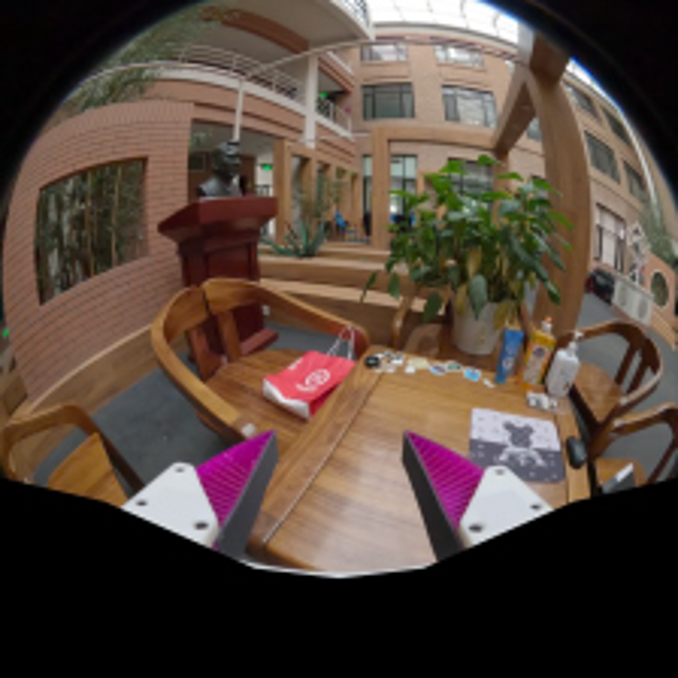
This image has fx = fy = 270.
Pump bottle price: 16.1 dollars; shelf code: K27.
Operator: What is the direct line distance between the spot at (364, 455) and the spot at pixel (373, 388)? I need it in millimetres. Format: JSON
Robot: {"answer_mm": 215}
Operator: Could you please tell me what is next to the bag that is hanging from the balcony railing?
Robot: The bag isn't hanging from the balcony railing; it is lying on the seat of a wooden chair beside the table.
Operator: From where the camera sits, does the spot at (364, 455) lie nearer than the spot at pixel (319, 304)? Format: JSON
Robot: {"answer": true}
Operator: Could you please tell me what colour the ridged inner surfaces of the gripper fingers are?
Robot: Bright magenta
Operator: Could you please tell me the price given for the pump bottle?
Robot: The price given for the pump bottle is 16.1 dollars.
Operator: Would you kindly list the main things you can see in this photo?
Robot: I can see a wooden table, wooden chairs, a paper bag, a potted plant, some bottles, a mat with a bear design, stickers, and a bust on a stand.
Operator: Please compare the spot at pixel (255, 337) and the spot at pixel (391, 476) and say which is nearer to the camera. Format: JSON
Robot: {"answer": "spot at pixel (391, 476)"}
